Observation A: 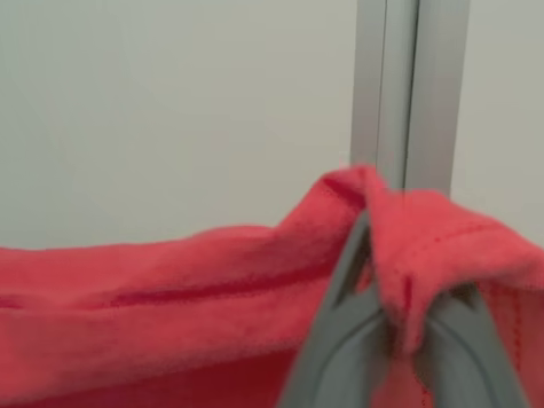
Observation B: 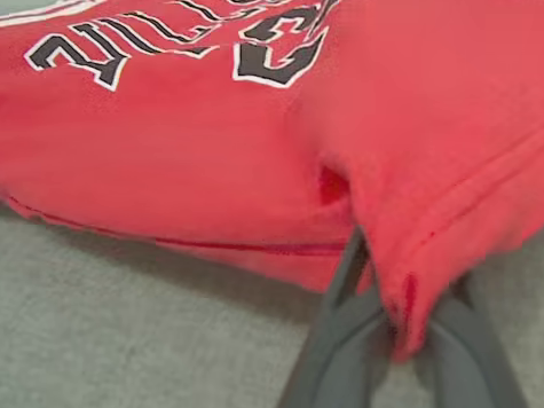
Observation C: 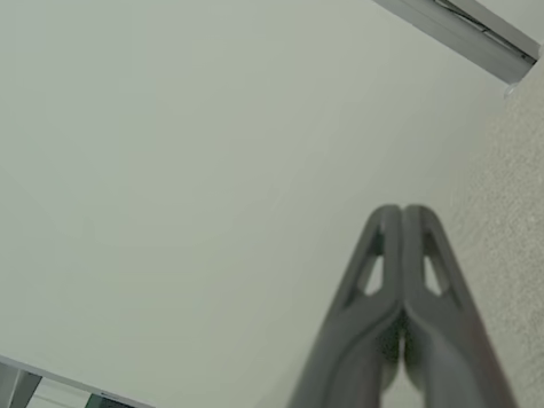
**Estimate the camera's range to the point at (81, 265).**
104.4 centimetres

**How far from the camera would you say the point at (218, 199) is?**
89.6 centimetres

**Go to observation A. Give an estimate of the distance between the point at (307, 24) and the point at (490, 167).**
15.7 centimetres

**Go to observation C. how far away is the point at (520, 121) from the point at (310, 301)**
68.7 centimetres

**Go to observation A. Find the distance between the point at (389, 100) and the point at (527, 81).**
9.2 centimetres

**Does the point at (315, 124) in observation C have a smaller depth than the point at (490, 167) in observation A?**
No

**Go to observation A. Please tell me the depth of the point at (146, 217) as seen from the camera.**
46.9 centimetres

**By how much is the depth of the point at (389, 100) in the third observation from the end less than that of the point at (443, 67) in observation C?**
30.9 centimetres

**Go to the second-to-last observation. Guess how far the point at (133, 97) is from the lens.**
25.0 centimetres

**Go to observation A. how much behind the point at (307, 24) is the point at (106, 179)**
9.3 centimetres

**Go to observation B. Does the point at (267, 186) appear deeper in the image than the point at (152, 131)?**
No

